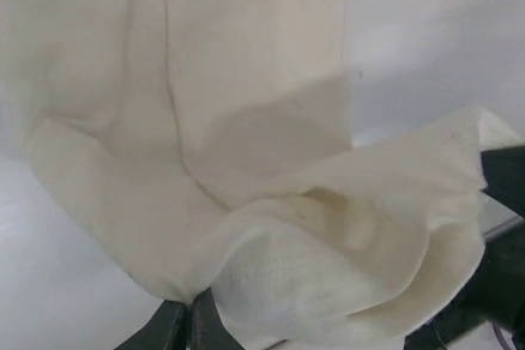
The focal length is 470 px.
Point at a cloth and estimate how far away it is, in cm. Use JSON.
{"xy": [170, 72], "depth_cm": 24.8}
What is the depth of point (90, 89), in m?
0.233
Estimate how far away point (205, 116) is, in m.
0.261
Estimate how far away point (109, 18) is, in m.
0.224
